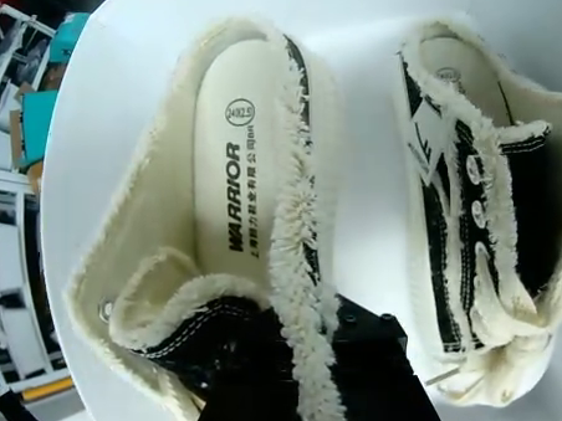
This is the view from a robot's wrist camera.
**Question:** Which is farther away in this picture, the point at (471, 98) or the point at (407, 324)?
**Answer:** the point at (407, 324)

**Question:** Distance of the point at (489, 200) from the lens? Use meters.
**Answer:** around 0.070 m

**Question:** Is the gap between the camera and the point at (269, 11) smaller than 0.099 m? Return a boolean.
**Answer:** false

**Question:** What's the range from the camera to the point at (377, 286)? Use meters.
**Answer:** around 0.166 m

**Question:** Tell me if the point at (471, 396) is farther away than the point at (346, 67). Return a boolean.
**Answer:** false

